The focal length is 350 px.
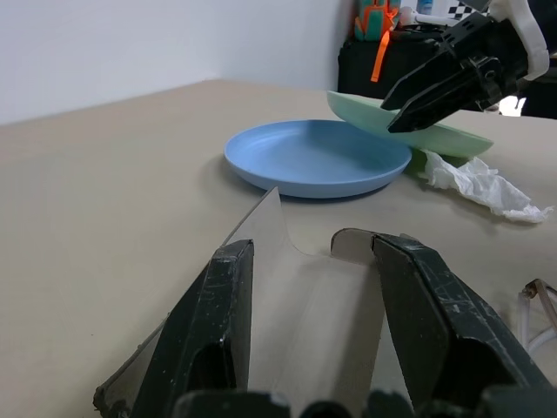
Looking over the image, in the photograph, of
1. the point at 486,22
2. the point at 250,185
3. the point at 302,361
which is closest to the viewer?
the point at 302,361

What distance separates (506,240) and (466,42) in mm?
150

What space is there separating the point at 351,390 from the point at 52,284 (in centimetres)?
18.2

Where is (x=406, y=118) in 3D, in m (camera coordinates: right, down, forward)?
(0.109, -0.079, 0.292)

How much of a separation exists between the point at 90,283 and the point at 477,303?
8.30 inches

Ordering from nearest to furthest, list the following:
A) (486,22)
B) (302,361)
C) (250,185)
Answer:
(302,361), (486,22), (250,185)

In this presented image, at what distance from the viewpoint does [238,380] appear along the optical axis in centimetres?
6.6

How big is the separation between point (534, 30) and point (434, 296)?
0.826 ft

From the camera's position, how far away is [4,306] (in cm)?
19.2

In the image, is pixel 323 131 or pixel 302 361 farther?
pixel 323 131

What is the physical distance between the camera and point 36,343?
0.558ft

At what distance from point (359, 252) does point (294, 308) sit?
55mm

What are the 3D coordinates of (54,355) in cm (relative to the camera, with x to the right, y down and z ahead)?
(-10.8, 7.0, 16.4)

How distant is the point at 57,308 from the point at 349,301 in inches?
6.41

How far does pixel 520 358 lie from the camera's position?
5.9 cm

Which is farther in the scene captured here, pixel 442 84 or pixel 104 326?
pixel 442 84

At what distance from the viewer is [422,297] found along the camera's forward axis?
0.070 metres

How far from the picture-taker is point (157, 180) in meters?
0.329

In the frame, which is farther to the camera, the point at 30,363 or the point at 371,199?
the point at 371,199

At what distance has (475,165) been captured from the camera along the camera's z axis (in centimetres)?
31.3

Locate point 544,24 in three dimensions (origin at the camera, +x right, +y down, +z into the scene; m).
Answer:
(0.178, -0.125, 0.227)

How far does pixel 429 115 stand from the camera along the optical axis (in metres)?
0.281

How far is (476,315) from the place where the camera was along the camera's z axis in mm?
63
